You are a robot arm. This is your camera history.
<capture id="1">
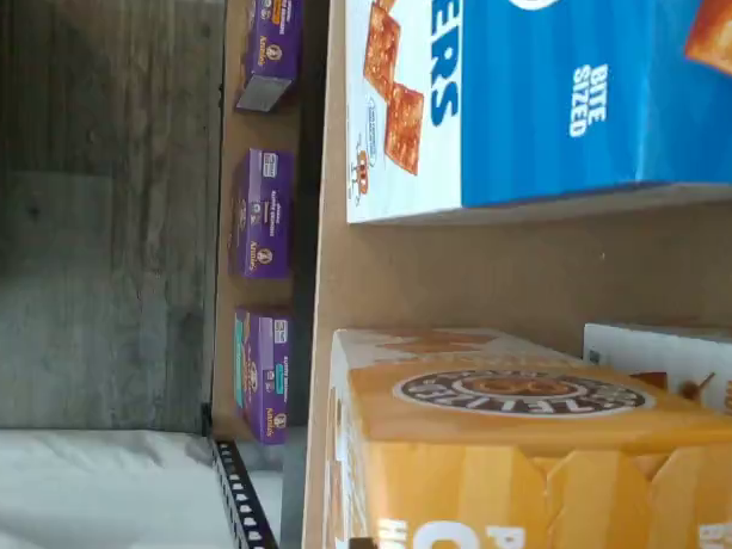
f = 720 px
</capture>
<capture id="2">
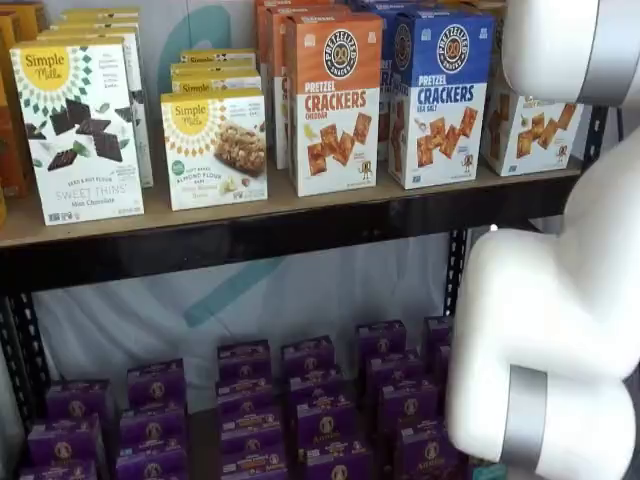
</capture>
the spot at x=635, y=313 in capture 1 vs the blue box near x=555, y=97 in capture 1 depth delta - 21.7 centimetres
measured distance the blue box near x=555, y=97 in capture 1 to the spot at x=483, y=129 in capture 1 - 3.5 centimetres
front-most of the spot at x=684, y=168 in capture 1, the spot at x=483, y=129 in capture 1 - The spot at x=684, y=168 in capture 1
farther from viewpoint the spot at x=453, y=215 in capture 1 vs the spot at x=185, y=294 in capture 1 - The spot at x=185, y=294 in capture 1
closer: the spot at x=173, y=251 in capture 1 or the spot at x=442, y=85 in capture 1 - The spot at x=442, y=85 in capture 1
